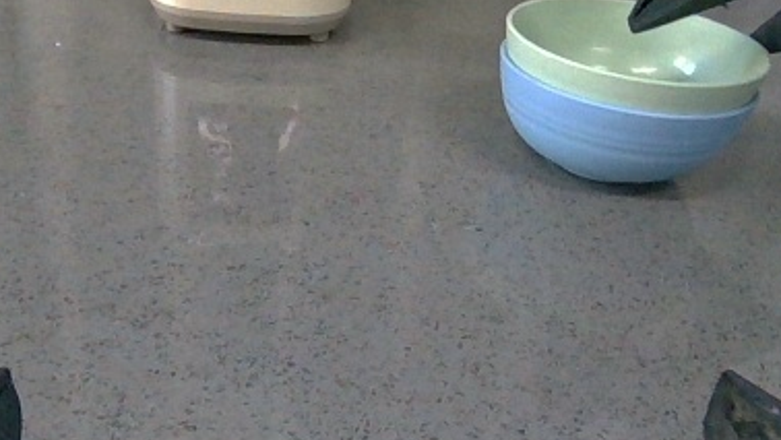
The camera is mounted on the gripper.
left or right from the fingertips to the blue bowl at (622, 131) ... Right
